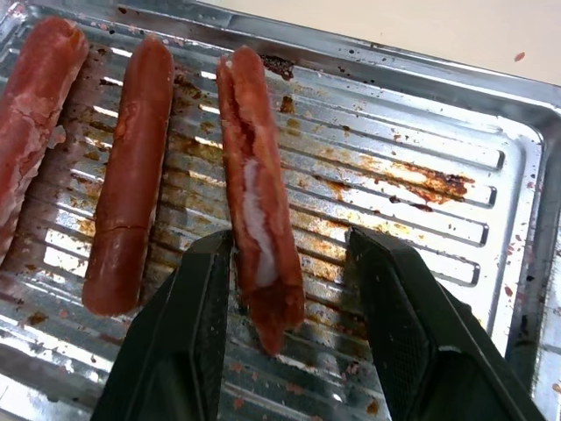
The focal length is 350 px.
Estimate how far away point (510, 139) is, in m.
0.11
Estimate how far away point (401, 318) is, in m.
0.07
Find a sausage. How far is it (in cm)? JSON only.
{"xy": [125, 210], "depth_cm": 10.2}
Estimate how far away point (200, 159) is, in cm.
12.1
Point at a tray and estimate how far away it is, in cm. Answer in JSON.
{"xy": [433, 153], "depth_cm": 11.6}
